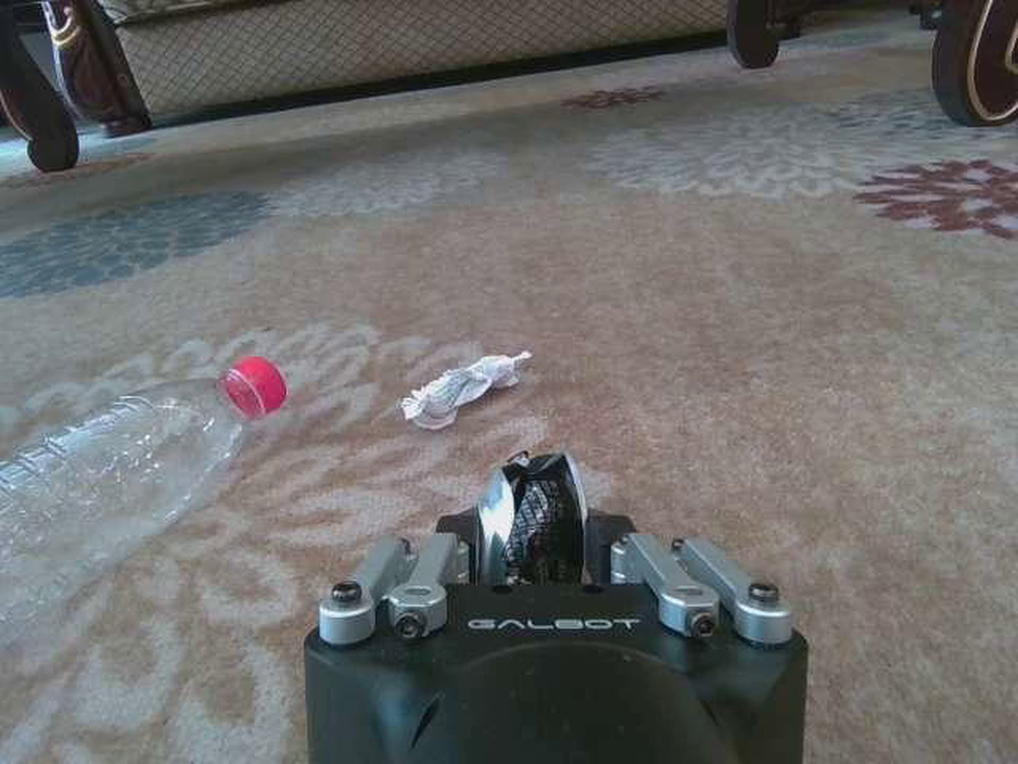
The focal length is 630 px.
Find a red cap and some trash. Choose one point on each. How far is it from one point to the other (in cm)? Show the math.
Red cap: at (256, 385), depth ≈ 33.4 cm
Trash: at (433, 405), depth ≈ 33.5 cm
Gap across the image ≈ 9.5 cm
Depth gap = 33.5 − 33.4 = 0.1 cm
Total distance = √(gap across the image² + depth gap²) = √(9.5² + 0.1²) = 9.5 cm
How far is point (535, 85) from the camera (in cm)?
148.4
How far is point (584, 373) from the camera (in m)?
0.36
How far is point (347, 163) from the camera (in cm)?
98.1
